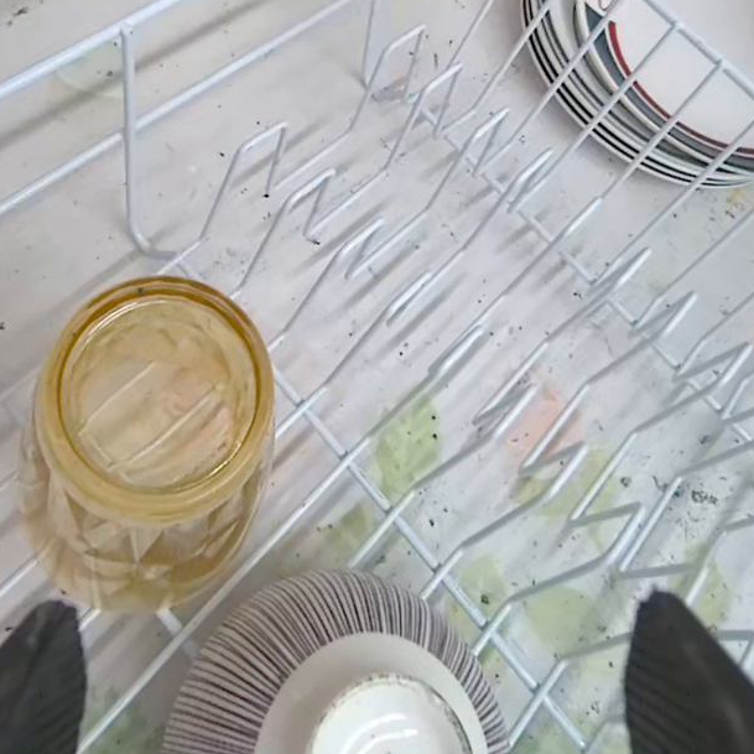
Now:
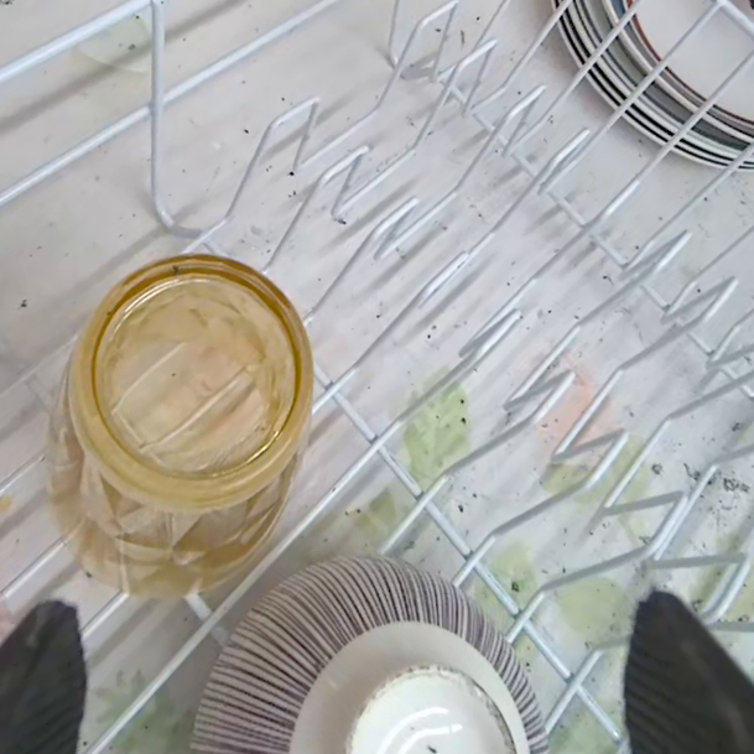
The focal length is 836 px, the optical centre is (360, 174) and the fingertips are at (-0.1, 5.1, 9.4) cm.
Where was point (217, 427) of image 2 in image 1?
[187, 445]
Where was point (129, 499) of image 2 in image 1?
[94, 515]
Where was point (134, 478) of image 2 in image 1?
[99, 495]
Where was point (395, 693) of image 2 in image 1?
[355, 702]
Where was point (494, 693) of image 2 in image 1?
[454, 701]
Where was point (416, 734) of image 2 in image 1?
[374, 741]
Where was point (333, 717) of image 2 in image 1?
[295, 726]
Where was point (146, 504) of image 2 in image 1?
[110, 519]
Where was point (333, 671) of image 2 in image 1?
[296, 682]
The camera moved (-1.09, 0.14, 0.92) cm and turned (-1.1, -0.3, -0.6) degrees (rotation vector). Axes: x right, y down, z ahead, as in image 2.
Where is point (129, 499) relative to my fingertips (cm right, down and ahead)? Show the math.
Match in image 1: (94, 515)
Lens distortion: small
With the camera's turn undone = (94, 515) rotated by (1.1, 0.3, 0.6) degrees = (97, 493)
Shift in x = 97 - 129 = -32 px
Pixels from centre = 97 - 360 = -263 px
Depth = (focal length * move right - pixels from centre * move ahead) / shift = (836 * (-1.09) - (-263) * 0.92) / (-32) = (-911.24 - (-241.96)) / (-32) = -669.28 / (-32) = 20.9 cm
Right of the camera ~ -5.8 cm
Down from the camera ~ 7.6 cm
From the fingertips = (right, down, depth) - fingertips = (-5.8, 7.6, 20.9) - (-0.1, 5.1, 9.4) = (-5.7, 2.5, 11.5) cm
Between the fingers? no
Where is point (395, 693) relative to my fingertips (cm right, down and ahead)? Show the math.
Match in image 1: (355, 702)
Lens distortion: small
With the camera's turn undone = (355, 702) rotated by (1.1, 0.3, 0.6) degrees = (354, 680)
Shift in x = 354 - 395 = -41 px
Pixels from centre = 354 - 360 = -6 px
Depth = (focal length * move right - pixels from centre * move ahead) / shift = (836 * (-1.09) - (-6) * 0.92) / (-41) = (-911.24 - (-5.52)) / (-41) = -905.72 / (-41) = 22.1 cm
Right of the camera ~ 0.9 cm
Down from the camera ~ 12.9 cm
From the fingertips = (right, down, depth) - fingertips = (0.9, 12.9, 22.1) - (-0.1, 5.1, 9.4) = (1.0, 7.8, 12.7) cm
Between the fingers? no
